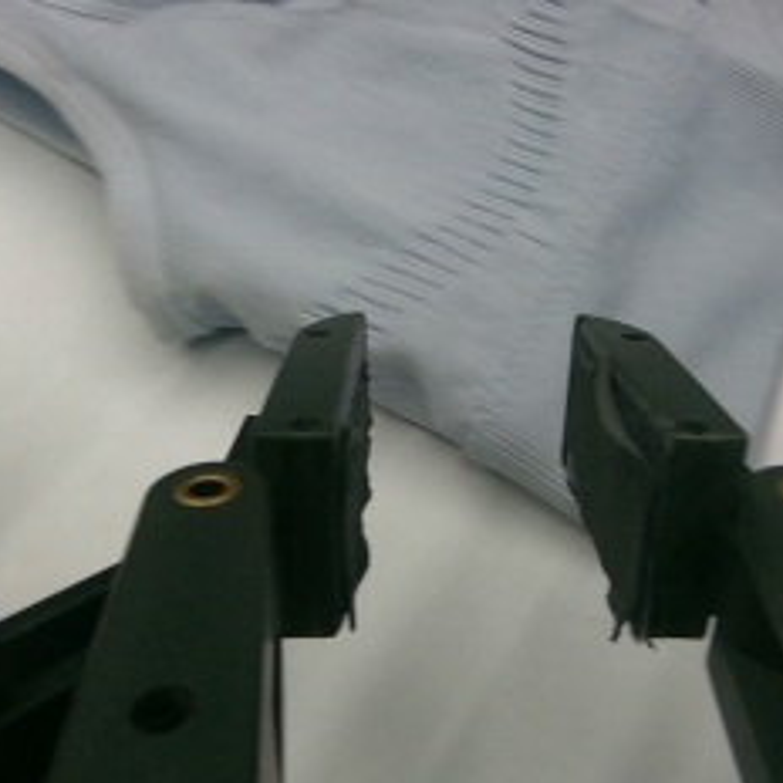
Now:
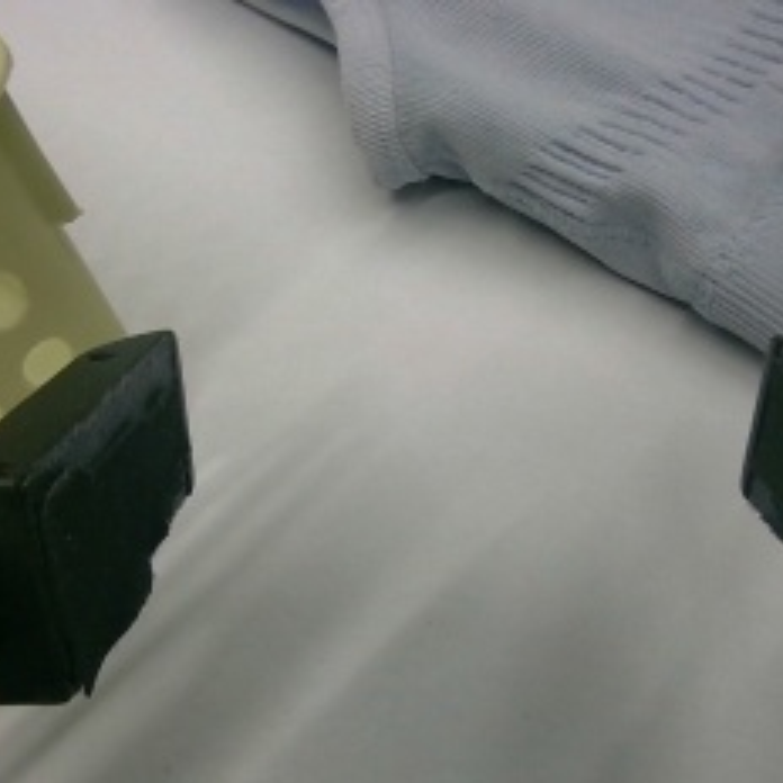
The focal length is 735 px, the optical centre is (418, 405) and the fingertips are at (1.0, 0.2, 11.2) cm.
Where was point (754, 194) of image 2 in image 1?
[506, 342]
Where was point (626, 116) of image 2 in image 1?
[387, 271]
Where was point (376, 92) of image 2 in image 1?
[147, 258]
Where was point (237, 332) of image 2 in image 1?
[31, 508]
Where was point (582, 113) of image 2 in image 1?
[345, 270]
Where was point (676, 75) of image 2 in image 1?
[431, 227]
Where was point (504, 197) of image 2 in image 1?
[283, 349]
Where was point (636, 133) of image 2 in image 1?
[396, 289]
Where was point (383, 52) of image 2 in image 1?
[152, 216]
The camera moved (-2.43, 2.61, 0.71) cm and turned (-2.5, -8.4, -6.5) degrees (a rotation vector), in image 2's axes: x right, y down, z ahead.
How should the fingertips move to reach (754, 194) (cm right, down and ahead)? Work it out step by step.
Match in image 1: (506, 342)
Lens distortion: small
With the camera's turn undone = (506, 342) rotated by (2.5, 8.4, 6.5) degrees = (627, 324)
Parallax in y = 324 - 194 = 130 px
Pixels from centre = 324 - 405 = -81 px
Depth = (focal length * move down - pixels from centre * move ahead) / parallax = (735 * 2.61 - (-81) * 0.71) / 130 = (1918.35 - (-57.51)) / 130 = 1975.86 / 130 = 15.2 cm
Right of the camera = (x - centre x) * depth / focal length = (754 - 418) * 15.2 / 735 = 6.9 cm
Down from the camera = (y - centre y) * depth / focal length = (194 - 405) * 15.2 / 735 = -4.4 cm
From the fingertips = (right, down, depth) - fingertips = (6.9, -4.4, 15.2) - (1.0, 0.2, 11.2) = (5.9, -4.6, 4.0) cm
Would closing now pinch that exact spot? no
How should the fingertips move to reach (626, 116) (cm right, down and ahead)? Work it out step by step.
Match in image 1: (387, 271)
Lens distortion: small
With the camera's turn undone = (387, 271) rotated by (2.5, 8.4, 6.5) degrees = (513, 240)
Parallax in y = 240 - 116 = 124 px
Pixels from centre = 240 - 405 = -165 px
Depth = (focal length * move down - pixels from centre * move ahead) / parallax = (735 * 2.61 - (-165) * 0.71) / 124 = (1918.35 - (-117.15)) / 124 = 2035.5 / 124 = 16.4 cm
Right of the camera = (x - centre x) * depth / focal length = (626 - 418) * 16.4 / 735 = 4.6 cm
Down from the camera = (y - centre y) * depth / focal length = (116 - 405) * 16.4 / 735 = -6.4 cm
From the fingertips = (right, down, depth) - fingertips = (4.6, -6.4, 16.4) - (1.0, 0.2, 11.2) = (3.6, -6.6, 5.2) cm
Would closing now pinch that exact spot? no
